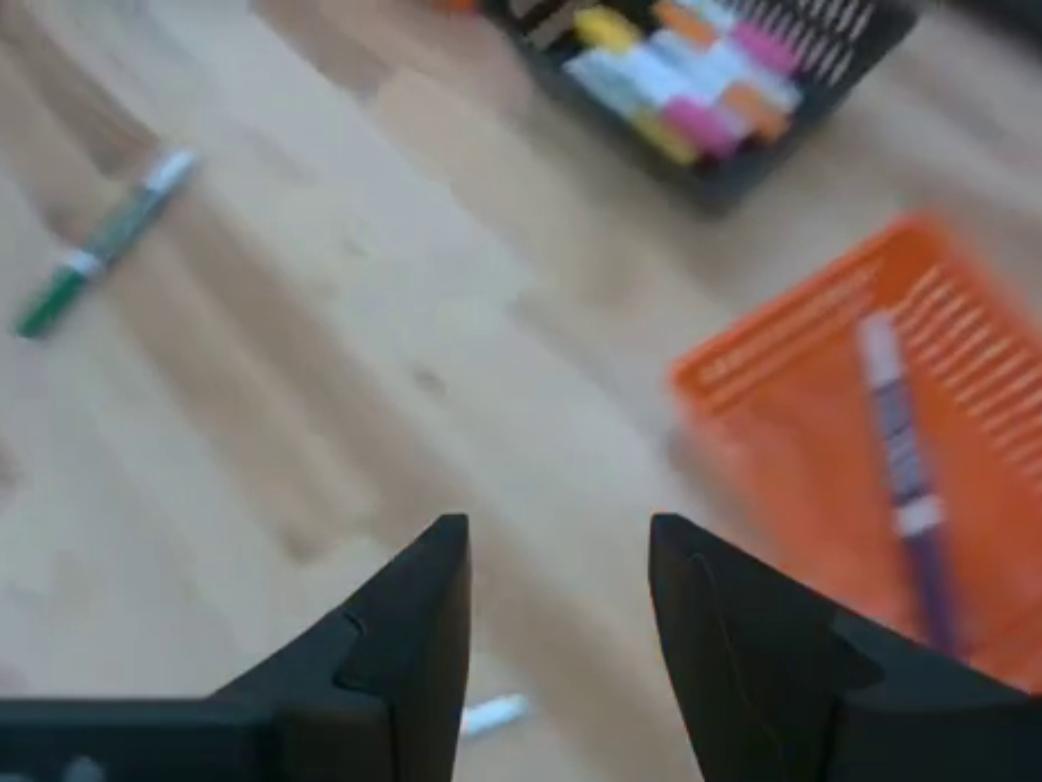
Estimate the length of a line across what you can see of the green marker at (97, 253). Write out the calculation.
True size ~ 13.6 cm
Opposite edges: (21, 333), (192, 155)
Size in pixels = sqrt((192 - 21)**2 + (333 - 155)**2) = 247 px
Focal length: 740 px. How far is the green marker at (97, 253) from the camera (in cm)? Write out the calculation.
Depth = focal length * true size / size in pixels = 740 * 13.6 / 247 = 40.7 cm
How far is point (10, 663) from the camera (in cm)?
35.0
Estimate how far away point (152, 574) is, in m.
0.348
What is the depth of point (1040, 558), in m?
0.269
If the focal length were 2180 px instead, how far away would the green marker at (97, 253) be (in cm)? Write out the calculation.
Depth = focal length * true size / size in pixels = 2180 * 13.6 / 247 = 120.0 cm
